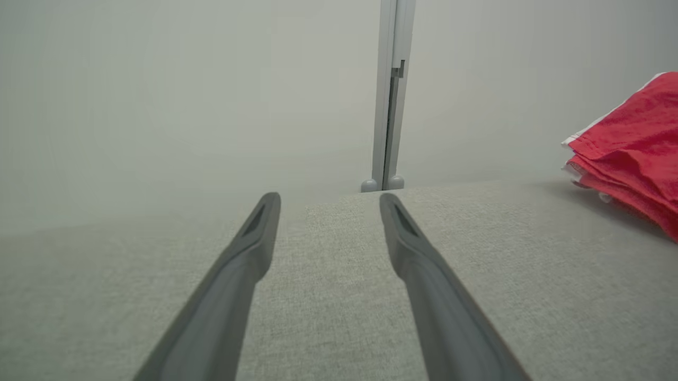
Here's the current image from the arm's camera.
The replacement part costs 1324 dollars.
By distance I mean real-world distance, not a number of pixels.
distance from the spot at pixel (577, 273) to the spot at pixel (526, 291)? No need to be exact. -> 0.05 m.
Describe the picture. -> Two grey gripper fingers reach over a plain greyish surface, with a folded red cloth with white edges on the right and upright metal posts against a pale background.
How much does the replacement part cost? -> It costs 1324 dollars.
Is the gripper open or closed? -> The gripper is open.
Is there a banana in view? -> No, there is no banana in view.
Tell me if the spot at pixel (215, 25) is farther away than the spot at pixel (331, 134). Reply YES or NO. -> NO.
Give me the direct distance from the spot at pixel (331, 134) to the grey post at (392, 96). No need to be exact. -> 0.16 m.
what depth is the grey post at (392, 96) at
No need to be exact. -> 0.56 m.
